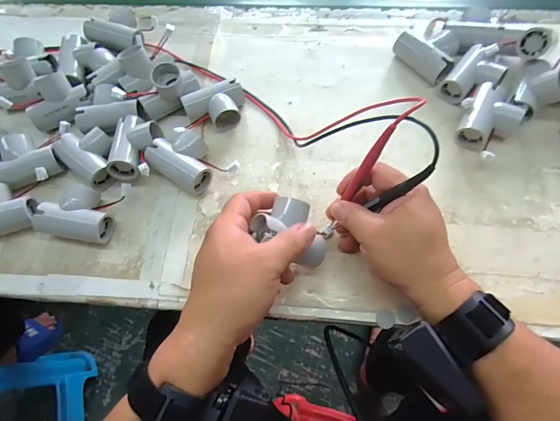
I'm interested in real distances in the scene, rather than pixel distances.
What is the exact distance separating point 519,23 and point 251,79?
38.3 cm

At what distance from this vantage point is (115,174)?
396mm

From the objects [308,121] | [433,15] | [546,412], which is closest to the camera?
[546,412]

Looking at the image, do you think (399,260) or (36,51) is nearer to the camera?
(399,260)

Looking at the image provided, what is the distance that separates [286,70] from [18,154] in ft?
1.12

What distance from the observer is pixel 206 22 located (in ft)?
1.71

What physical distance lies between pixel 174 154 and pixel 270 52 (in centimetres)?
21.4

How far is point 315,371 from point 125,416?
0.84m

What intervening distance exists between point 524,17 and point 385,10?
0.631ft

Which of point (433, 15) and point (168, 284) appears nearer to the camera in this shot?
point (168, 284)

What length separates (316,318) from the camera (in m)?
0.34

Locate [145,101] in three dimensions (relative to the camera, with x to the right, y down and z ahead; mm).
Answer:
(-163, -132, 425)

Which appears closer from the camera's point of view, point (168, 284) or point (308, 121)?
point (168, 284)

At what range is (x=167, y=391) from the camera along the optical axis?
0.24 m

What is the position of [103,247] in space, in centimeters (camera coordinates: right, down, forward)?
(-19.3, 4.0, 38.3)

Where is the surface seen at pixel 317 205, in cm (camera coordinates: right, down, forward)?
(4.1, -0.6, 39.2)

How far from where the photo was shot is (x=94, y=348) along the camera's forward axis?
105.9 centimetres

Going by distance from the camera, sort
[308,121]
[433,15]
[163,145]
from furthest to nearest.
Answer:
1. [433,15]
2. [308,121]
3. [163,145]

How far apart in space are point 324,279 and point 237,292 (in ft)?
0.41

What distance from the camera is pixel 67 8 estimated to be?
0.54 m

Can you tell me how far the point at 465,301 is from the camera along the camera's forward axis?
272 millimetres

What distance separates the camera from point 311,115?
17.53 inches

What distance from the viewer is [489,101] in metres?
0.39
